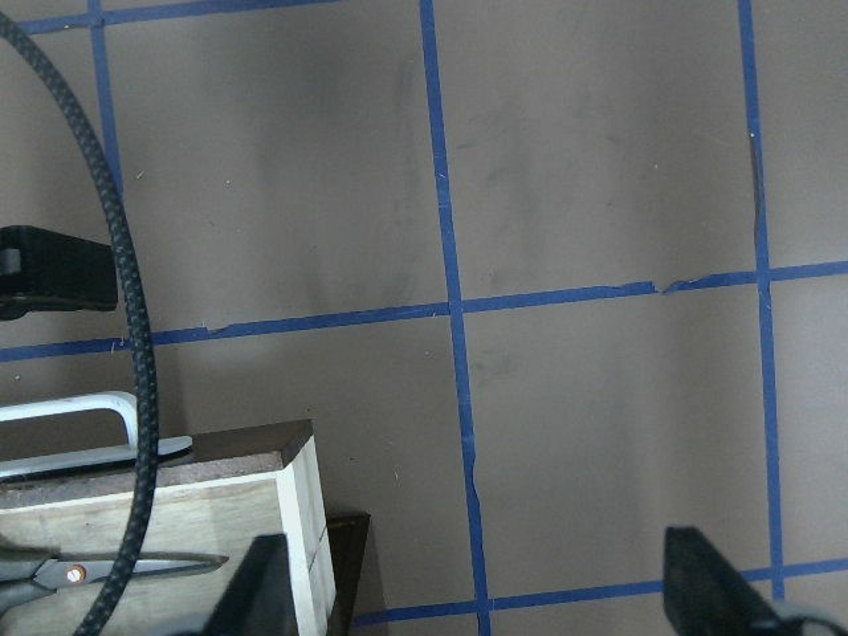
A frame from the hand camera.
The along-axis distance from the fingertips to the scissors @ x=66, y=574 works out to 181 mm.
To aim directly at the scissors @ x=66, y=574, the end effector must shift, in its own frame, down.
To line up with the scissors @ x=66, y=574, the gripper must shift left.
